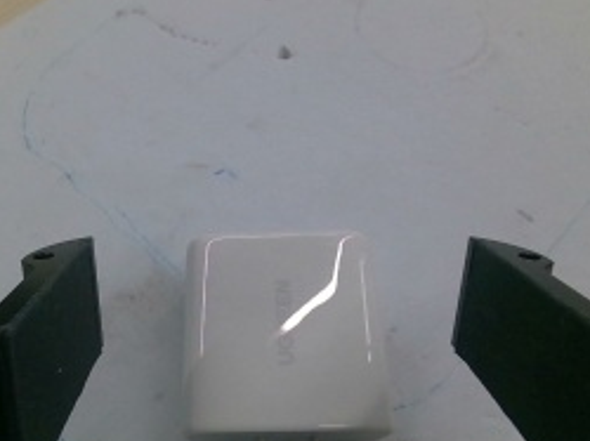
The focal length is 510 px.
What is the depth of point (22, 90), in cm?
18.7
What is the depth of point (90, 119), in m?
0.181
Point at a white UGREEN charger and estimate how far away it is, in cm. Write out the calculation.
Position in the image: (284, 383)
Edges: (185, 371), (383, 371)
Size in pixels = 383 - 185 = 198 px
Physical size ≈ 4.4 cm
Depth = focal length · physical size / size in pixels = 510 · 4.4 / 198 = 11.3 cm
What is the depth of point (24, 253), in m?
0.159
